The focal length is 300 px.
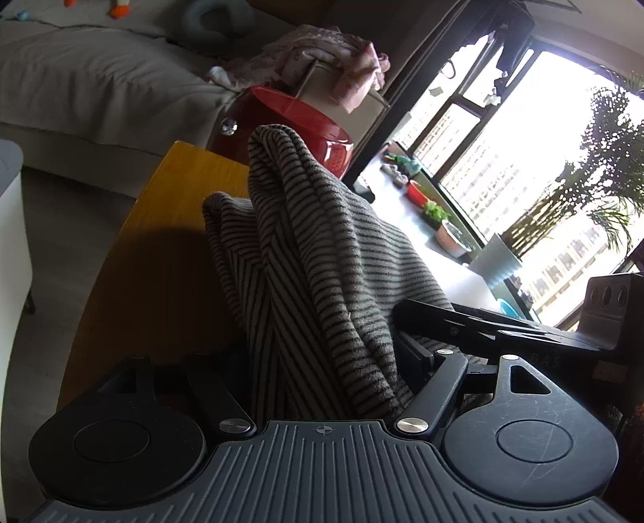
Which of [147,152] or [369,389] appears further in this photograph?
[147,152]

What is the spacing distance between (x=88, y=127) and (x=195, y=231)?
72.1 cm

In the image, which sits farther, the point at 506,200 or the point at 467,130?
the point at 467,130

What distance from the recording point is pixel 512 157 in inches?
86.69

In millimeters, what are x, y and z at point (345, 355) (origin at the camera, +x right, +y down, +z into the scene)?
(8, 32, 104)

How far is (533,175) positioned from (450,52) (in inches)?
61.33

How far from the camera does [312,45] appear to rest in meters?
0.638

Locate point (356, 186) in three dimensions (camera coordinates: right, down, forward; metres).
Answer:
(0.213, -0.502, 1.854)

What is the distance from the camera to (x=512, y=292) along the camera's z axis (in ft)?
6.234

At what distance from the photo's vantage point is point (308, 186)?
0.127 metres

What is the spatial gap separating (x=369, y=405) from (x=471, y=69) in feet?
12.735

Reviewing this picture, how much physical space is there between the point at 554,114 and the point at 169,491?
119.68 inches

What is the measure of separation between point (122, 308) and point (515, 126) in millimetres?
3104

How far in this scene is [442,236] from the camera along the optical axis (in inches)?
88.58

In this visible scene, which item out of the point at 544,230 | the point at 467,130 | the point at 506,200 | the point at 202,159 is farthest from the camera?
the point at 467,130

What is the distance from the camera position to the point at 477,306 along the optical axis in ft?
1.318

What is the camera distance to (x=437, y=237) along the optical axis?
2292 millimetres

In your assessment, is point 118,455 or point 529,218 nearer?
point 118,455

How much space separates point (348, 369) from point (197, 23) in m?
1.291

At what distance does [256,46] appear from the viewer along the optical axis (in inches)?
37.77

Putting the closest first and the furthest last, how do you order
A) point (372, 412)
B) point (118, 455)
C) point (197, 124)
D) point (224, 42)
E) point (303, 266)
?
1. point (118, 455)
2. point (372, 412)
3. point (303, 266)
4. point (197, 124)
5. point (224, 42)

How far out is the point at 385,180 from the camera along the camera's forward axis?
2720 mm

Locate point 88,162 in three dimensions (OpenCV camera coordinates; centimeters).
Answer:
(-66.7, -29.3, 62.5)
